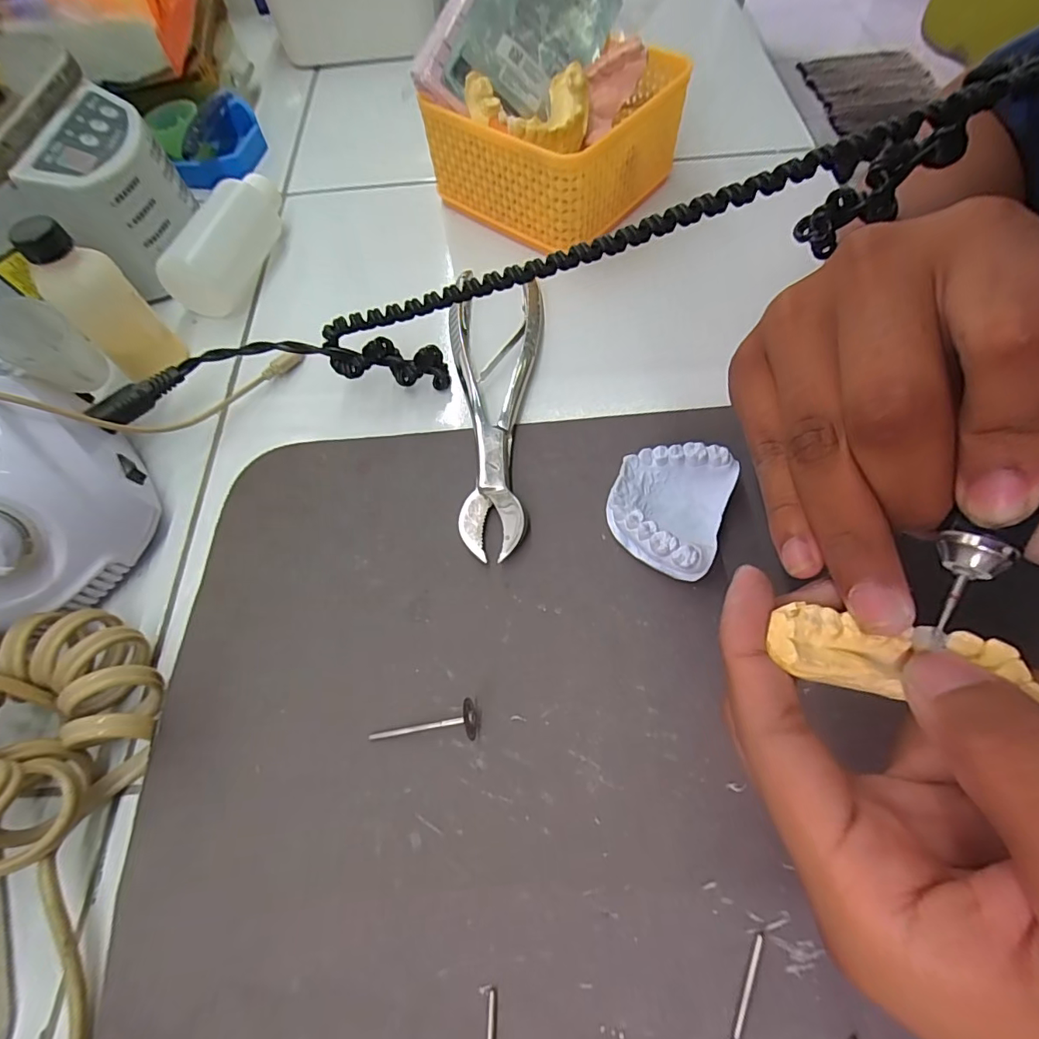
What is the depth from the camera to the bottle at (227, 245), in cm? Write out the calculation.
Edge pixels: (276, 188), (182, 306)
Physical size across the line of sight ≈ 9.6 cm
Size in the image = sqrt((276 - 182)^2 + (306 - 188)^2) = 151 px
Focal length ≈ 500 px
Depth = focal length * physical size / size in the image = 500 * 9.6 / 151 = 31.8 cm
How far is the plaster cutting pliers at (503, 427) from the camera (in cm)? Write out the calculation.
Edge pixels: (523, 287), (521, 544)
Physical size across the line of sight ≈ 13.9 cm
Size in the image = sqrt((523 - 521)^2 + (544 - 287)^2) = 257 px
Depth = focal length * physical size / size in the image = 500 * 13.9 / 257 = 27.0 cm
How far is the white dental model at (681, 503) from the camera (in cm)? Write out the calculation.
Edge pixels: (687, 442), (686, 582)
Physical size across the line of sight ≈ 6.5 cm
Size in the image = sqrt((687 - 686)^2 + (582 - 442)^2) = 140 px
Depth = focal length * physical size / size in the image = 500 * 6.5 / 140 = 23.2 cm
